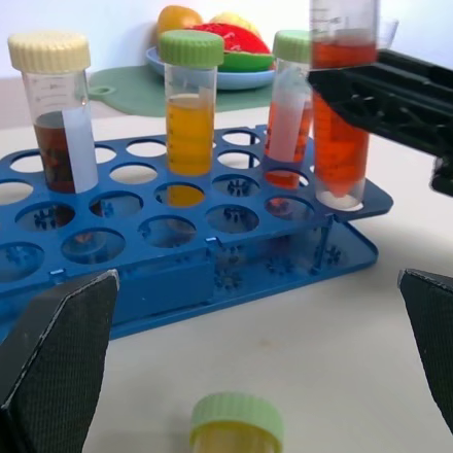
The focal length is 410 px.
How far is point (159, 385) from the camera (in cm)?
17.8
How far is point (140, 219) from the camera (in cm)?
20.7
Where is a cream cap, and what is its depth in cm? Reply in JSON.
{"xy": [49, 53], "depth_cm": 17.9}
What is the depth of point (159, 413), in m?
0.17
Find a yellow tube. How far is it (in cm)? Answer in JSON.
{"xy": [231, 447], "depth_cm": 13.6}
